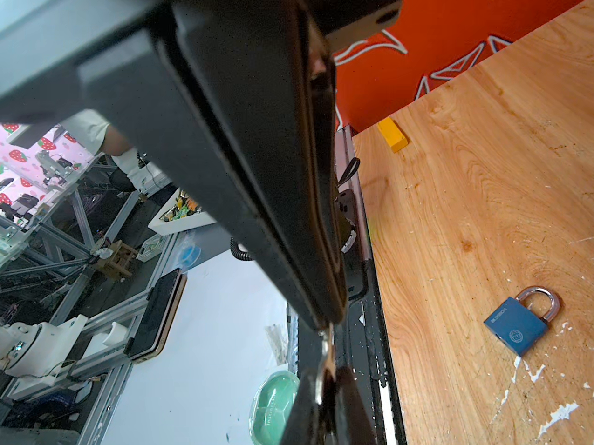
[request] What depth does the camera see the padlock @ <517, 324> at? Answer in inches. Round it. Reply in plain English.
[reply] The camera is 11 inches from the padlock @ <517, 324>.
